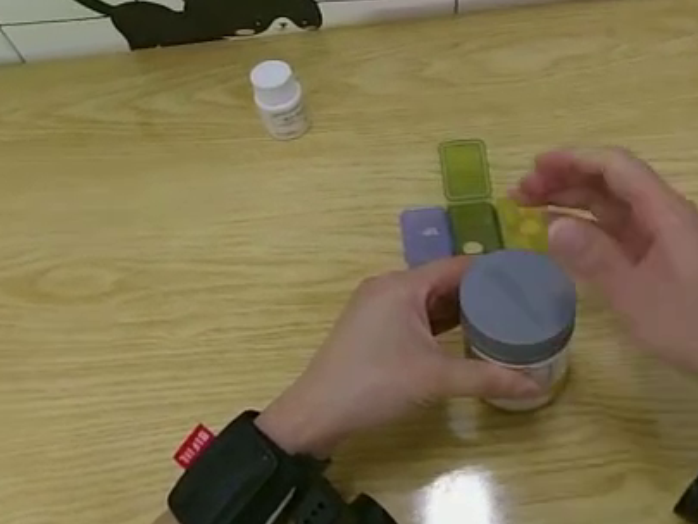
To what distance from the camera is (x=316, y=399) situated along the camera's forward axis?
0.38 metres

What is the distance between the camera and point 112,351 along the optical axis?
505mm

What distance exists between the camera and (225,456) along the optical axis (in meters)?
0.37

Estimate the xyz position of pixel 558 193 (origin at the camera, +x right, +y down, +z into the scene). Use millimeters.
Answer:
(96, -35, 375)

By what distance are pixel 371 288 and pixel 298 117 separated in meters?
0.20

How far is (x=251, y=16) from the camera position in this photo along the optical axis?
600 mm

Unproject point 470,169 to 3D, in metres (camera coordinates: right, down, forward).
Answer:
(0.074, -0.063, 0.498)

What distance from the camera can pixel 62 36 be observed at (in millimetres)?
639

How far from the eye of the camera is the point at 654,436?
0.44 metres

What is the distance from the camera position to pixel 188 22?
1.994 feet

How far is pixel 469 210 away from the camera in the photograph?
501mm

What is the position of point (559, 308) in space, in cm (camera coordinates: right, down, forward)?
(9.2, 2.1, 36.9)

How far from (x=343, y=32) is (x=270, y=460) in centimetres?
39.3

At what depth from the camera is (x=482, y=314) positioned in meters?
0.37
